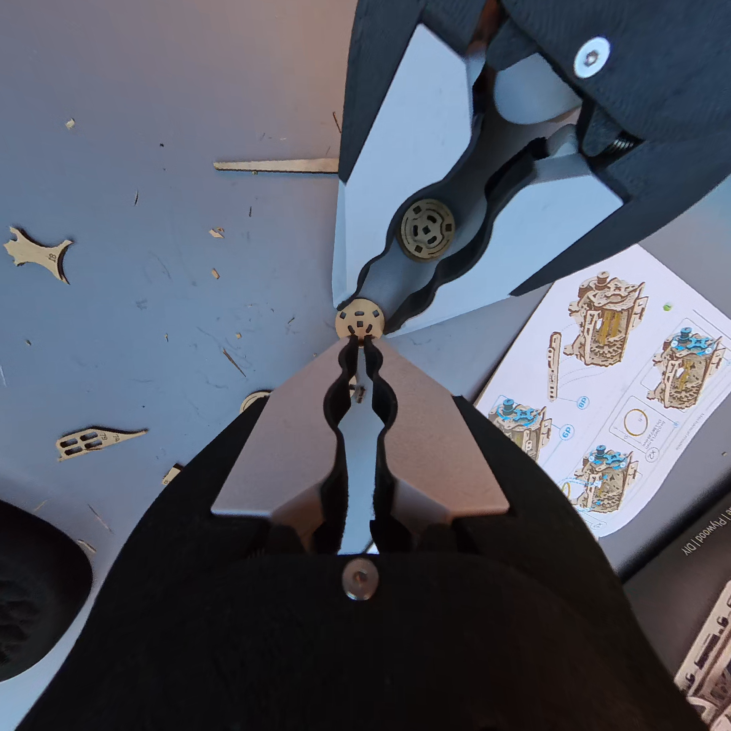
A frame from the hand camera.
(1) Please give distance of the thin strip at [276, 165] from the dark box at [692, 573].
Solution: Approx. 33.8 centimetres.
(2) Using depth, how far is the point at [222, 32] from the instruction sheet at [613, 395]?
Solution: Approx. 26.4 centimetres.
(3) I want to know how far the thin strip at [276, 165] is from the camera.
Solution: Approx. 13.8 centimetres.
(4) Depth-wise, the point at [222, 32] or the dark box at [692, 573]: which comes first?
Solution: The point at [222, 32].
